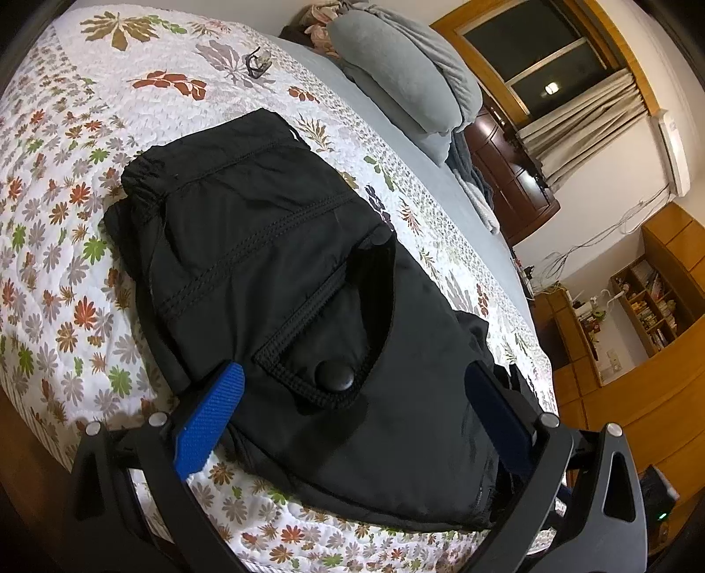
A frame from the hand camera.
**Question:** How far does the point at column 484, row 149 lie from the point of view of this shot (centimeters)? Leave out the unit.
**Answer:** 161.4

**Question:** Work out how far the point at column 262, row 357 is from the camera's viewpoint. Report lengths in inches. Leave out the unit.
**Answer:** 4.5

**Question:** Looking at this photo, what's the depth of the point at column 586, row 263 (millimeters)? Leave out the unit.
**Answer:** 1982

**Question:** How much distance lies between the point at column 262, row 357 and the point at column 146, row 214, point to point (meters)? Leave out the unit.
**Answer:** 0.080

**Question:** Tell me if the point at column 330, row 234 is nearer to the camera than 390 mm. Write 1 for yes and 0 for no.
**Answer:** 1

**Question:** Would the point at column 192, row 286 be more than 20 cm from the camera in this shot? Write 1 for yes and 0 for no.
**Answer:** 0

